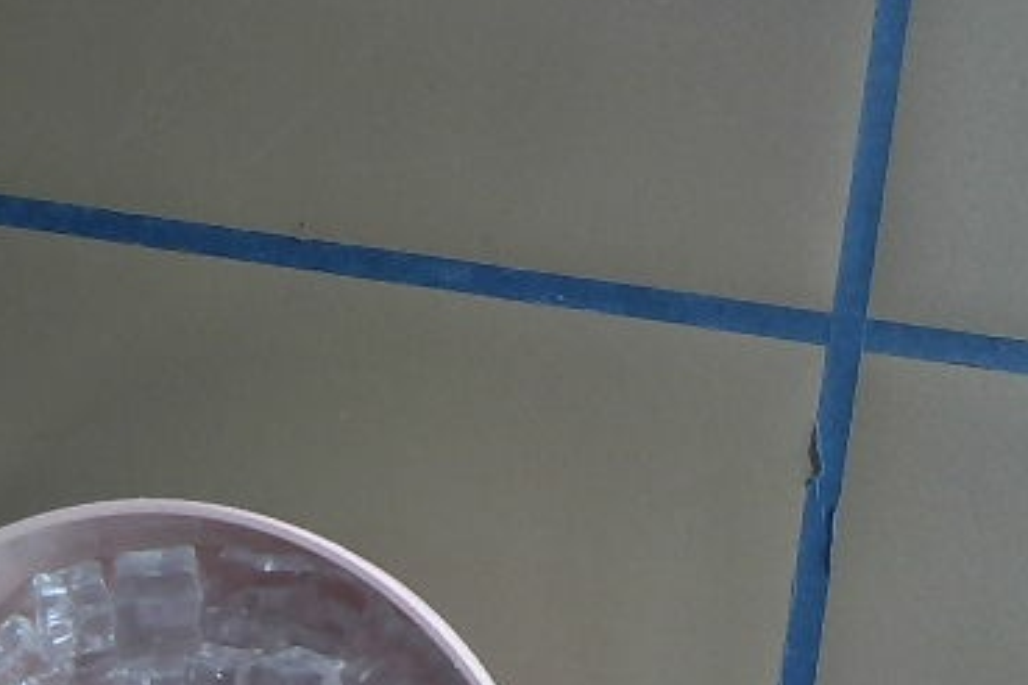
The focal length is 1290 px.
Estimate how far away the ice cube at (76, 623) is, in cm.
35.8
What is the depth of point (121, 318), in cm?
41.5
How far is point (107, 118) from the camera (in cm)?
42.2
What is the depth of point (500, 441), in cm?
39.9
